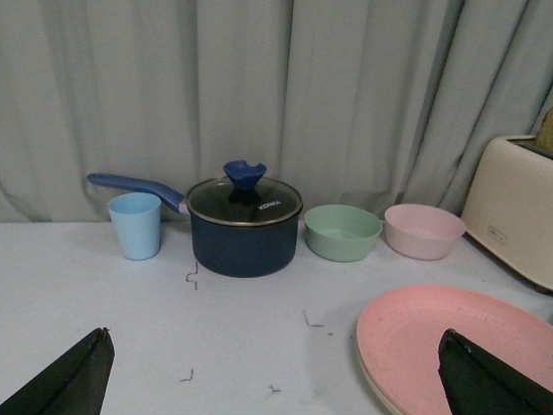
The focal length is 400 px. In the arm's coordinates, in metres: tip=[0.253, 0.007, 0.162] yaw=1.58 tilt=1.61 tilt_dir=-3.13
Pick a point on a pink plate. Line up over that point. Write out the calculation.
Pink plate: at (402, 327)
Going straight down, the gripper lands: below the picture
Gap right in the picture: about 0.198 m
Gap up in the picture: about 0.290 m
Picture right, in the arm's axes = (cos(yaw), sin(yaw)) = (cos(1.58), sin(1.58)) = (-0.009, 1.000)
Picture up, in the arm's axes = (-sin(yaw), cos(yaw)) = (-1.000, -0.009)
Move = gap right * picture right + gap up * picture up = 0.198 * (-0.009, 1.000) + 0.290 * (-1.000, -0.009) = (-0.292, 0.195) m
New position = tip + move = (0.253, 0.007) + (-0.292, 0.195) = (-0.039, 0.202) m
Distance to move = sqrt((-0.292)^2 + 0.195^2) = 0.351 m
Lined up to begin with (within 0.02 m)? 0.351 >= 0.02, so no
